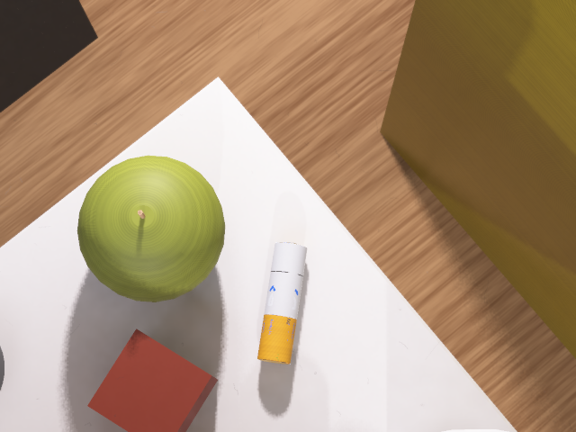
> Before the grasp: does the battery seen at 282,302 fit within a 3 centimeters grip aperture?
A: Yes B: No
A
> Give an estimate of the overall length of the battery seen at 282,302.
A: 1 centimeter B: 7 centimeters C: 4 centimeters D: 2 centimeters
B
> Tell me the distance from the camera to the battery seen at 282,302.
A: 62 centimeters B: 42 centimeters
A
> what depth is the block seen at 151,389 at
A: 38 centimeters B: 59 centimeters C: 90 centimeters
B
